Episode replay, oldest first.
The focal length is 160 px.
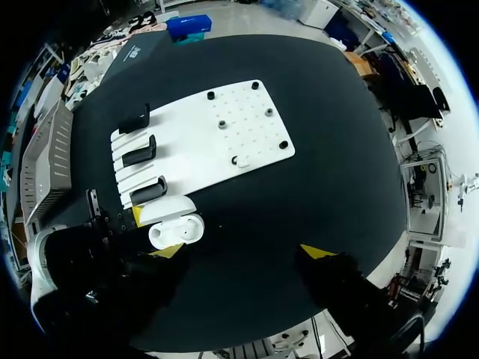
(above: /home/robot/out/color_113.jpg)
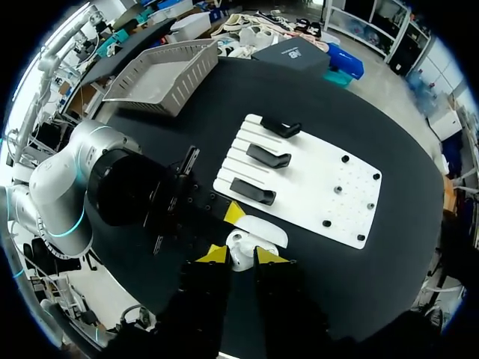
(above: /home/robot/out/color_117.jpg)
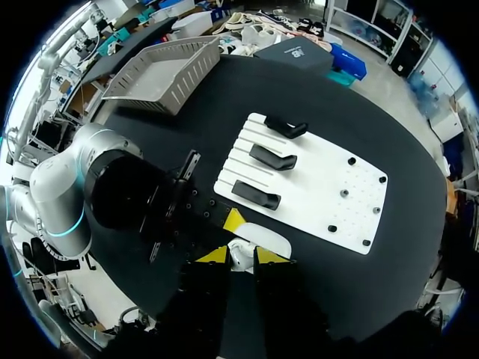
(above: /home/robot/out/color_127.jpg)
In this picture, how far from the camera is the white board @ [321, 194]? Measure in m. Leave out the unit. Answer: 0.228
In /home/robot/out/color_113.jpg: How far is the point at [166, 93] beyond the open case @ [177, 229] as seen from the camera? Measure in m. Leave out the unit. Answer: 0.111
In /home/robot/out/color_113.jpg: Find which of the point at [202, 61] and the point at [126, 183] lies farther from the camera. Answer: point at [202, 61]
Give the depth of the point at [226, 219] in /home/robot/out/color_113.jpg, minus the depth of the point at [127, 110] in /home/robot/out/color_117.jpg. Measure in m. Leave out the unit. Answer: -0.125
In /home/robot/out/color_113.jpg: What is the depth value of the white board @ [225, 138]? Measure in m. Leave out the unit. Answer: 0.231
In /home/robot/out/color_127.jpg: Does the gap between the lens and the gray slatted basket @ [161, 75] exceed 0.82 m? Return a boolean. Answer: False
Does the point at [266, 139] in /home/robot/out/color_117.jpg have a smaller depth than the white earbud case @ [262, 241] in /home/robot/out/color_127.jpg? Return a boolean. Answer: False
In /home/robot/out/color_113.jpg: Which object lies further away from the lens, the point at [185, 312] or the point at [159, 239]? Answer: point at [185, 312]
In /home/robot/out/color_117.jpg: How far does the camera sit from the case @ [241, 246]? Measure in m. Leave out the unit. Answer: 0.136
